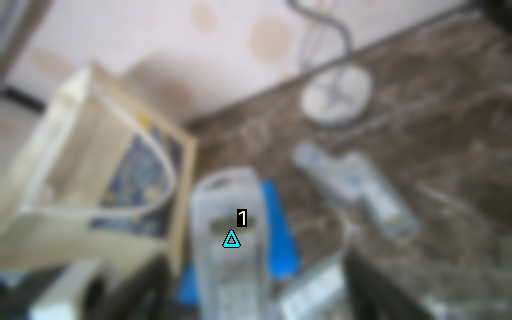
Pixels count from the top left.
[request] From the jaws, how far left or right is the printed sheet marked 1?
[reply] 1.3 cm to the left, more or less.
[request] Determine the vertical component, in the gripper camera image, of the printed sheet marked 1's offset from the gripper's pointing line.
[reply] Shift 0.8 cm up to line up.
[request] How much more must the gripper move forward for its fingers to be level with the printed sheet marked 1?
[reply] Looks like 0.6 cm.
